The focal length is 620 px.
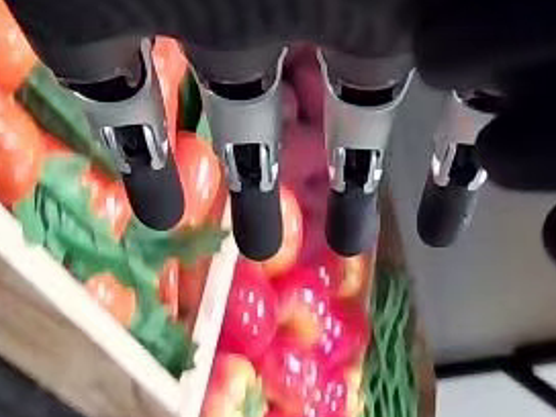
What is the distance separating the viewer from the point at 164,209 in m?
0.178

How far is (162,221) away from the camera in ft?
0.601

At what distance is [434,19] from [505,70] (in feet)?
0.035

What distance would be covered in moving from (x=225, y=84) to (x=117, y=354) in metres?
0.208

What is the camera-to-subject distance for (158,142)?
0.159 m

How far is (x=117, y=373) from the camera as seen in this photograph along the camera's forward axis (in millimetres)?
322

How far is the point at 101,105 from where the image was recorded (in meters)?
0.142

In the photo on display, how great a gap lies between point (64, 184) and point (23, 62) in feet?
0.154

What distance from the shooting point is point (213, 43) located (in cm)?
10.3

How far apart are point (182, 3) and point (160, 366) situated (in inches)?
10.83

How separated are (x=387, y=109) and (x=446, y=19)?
3.16 inches

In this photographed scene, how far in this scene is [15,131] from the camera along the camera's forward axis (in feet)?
0.809

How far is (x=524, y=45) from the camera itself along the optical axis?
2.69 inches

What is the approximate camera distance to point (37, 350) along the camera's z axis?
1.001 ft

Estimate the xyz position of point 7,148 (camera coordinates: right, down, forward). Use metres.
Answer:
(-0.094, -0.019, 0.245)

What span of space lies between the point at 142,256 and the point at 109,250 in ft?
0.078

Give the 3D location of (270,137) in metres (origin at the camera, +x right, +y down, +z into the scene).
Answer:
(-0.001, -0.016, 0.160)

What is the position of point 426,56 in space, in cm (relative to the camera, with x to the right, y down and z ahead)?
(1.8, -1.8, 7.8)
